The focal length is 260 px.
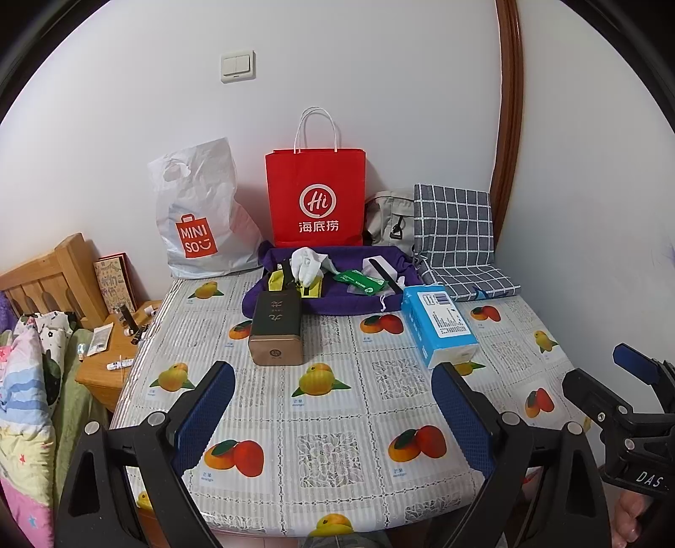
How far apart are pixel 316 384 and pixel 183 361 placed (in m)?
0.242

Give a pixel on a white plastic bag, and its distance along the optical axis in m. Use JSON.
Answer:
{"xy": [203, 219], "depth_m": 0.477}

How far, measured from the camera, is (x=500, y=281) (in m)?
0.569

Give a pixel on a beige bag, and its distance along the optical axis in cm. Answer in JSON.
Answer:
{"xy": [390, 219], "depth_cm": 64.8}

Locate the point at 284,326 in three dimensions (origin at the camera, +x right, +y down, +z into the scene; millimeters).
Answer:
(-74, 52, 389)

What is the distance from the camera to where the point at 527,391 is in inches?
13.41

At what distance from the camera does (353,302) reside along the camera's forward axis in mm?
490

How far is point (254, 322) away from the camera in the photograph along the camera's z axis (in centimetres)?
39.5

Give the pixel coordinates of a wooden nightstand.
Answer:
[110,358]

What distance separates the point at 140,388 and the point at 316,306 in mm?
365

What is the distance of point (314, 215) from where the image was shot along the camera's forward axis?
0.602 metres

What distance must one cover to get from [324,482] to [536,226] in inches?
32.82

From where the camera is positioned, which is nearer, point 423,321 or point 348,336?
point 423,321

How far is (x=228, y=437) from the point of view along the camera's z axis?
297mm

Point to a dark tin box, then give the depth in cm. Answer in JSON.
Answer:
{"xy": [276, 333], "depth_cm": 37.8}

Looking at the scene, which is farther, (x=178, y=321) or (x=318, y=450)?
(x=178, y=321)

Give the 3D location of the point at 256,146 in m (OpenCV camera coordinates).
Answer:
(-0.201, -0.384, 0.582)

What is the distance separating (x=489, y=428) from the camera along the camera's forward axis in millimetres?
64

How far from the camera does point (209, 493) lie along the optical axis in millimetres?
226

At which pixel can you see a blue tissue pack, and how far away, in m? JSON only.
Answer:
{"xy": [439, 325], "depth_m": 0.401}

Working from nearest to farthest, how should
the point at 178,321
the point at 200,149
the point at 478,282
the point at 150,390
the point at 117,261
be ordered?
the point at 150,390 < the point at 200,149 < the point at 178,321 < the point at 478,282 < the point at 117,261

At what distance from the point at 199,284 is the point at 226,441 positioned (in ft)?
1.315

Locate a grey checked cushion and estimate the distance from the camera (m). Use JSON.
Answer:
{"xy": [458, 236], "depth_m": 0.615}
